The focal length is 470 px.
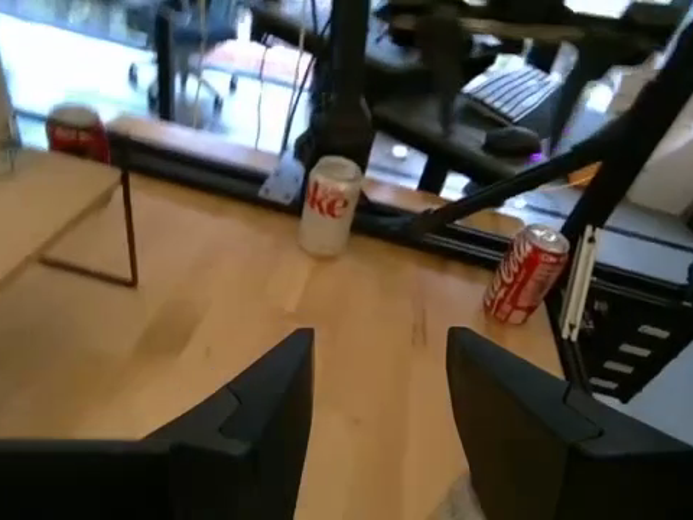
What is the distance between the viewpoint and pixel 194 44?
88.53 inches

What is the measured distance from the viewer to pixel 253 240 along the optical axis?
0.622 m

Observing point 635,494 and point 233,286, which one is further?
point 233,286

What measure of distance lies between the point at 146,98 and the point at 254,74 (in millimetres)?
922

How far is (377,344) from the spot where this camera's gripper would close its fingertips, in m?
0.425

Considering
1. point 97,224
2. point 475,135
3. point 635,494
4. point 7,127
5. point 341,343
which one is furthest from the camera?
point 475,135

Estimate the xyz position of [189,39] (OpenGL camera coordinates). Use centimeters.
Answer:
(-72.1, 101.2, -212.9)

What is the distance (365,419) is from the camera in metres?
0.448

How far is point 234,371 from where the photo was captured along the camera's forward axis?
45.8 centimetres

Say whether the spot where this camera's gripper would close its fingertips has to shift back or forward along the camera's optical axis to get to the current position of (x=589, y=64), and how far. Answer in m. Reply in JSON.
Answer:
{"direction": "forward", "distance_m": 0.215}

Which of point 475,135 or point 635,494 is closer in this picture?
point 635,494

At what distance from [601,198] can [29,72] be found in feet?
10.302

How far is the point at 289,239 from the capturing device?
2.107 feet

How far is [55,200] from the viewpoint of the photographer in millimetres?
374

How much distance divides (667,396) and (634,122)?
1.611m

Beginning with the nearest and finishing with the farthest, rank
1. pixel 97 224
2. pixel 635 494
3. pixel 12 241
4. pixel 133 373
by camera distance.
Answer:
pixel 635 494
pixel 12 241
pixel 133 373
pixel 97 224

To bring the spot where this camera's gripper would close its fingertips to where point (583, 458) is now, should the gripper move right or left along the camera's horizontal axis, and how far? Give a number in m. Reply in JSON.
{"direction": "right", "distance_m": 0.021}

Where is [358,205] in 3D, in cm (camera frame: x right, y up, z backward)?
(1.8, 8.0, -69.6)

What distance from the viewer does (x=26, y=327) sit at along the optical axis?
1.455 feet

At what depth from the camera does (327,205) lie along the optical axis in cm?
57.6

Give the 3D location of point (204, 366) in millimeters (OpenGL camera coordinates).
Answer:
(-140, -105, -455)

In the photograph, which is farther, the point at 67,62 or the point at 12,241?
the point at 67,62

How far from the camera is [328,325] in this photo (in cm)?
53.3

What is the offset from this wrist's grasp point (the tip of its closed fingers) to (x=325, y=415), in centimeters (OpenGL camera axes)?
(-2.8, -12.8, -33.3)

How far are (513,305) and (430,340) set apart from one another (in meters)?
0.118

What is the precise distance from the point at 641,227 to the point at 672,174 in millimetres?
429

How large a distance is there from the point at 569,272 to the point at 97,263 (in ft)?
2.011
